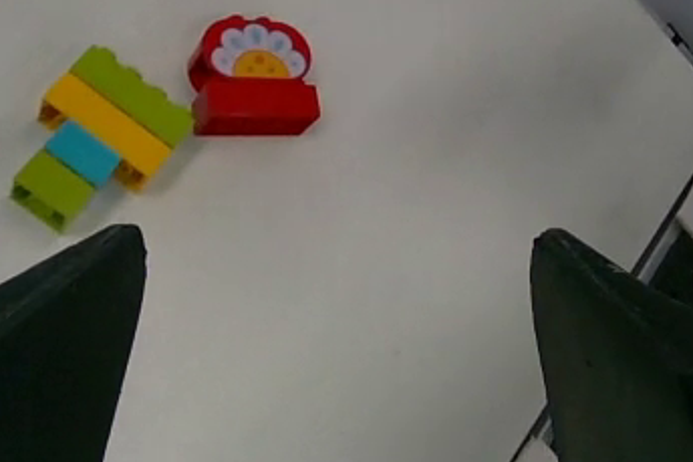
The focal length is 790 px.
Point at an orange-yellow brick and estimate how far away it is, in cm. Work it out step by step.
Pixel: (71, 101)
Edges: (48, 91), (154, 172)
Span in the image = √((154 − 48)² + (172 − 91)²) = 133 px
Real span ≈ 6.2 cm
Distance = focal length × real span / span in the image = 790 × 6.2 / 133 = 36.8 cm
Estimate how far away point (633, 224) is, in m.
0.556
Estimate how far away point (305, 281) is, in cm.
43.1
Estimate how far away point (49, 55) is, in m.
0.409
